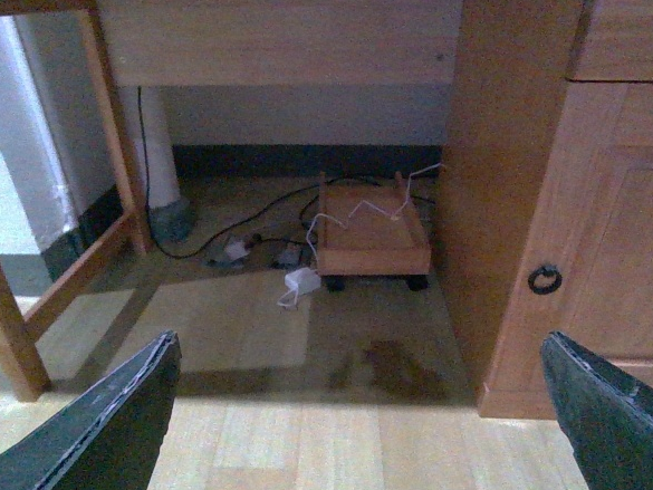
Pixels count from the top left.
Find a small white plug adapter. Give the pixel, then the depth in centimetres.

(301, 281), 101.5 cm

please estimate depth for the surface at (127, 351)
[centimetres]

85.0

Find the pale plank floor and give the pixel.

(299, 444)

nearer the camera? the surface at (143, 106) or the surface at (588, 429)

surface at (588, 429)

